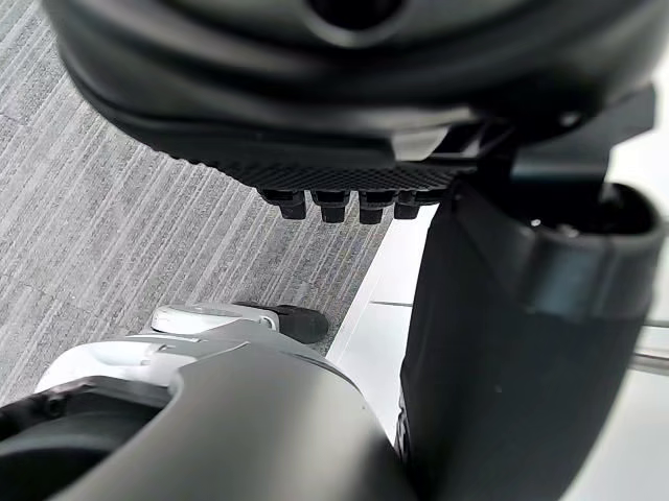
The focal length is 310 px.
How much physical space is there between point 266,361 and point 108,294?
23.67 inches

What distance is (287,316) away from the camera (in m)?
0.569

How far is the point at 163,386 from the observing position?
6.9cm

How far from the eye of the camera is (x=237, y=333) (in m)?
0.184

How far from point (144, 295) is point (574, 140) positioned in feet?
2.126

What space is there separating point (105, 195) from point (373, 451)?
0.664 metres

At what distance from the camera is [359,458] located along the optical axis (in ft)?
0.208

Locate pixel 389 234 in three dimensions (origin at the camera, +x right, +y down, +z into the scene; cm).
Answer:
(8.0, -6.6, 63.4)

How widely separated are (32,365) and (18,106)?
1.441 feet

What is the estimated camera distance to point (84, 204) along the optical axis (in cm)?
53.5

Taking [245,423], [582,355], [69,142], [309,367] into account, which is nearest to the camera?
[582,355]

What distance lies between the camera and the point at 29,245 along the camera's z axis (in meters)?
0.509

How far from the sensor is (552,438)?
4.1cm

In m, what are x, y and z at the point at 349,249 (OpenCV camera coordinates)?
(-0.001, -0.034, 0.639)

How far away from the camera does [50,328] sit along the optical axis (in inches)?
20.12

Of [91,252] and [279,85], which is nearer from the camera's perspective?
[279,85]

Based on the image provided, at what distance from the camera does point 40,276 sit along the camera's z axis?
51.1 centimetres

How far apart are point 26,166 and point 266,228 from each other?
1.338 ft

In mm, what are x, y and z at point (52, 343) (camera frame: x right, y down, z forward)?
(-497, 129, 511)

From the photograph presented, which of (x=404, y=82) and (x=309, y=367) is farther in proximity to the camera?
(x=309, y=367)

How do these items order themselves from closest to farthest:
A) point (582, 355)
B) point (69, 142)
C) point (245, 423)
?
point (582, 355) < point (245, 423) < point (69, 142)

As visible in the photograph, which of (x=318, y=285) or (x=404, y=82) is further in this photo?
(x=318, y=285)
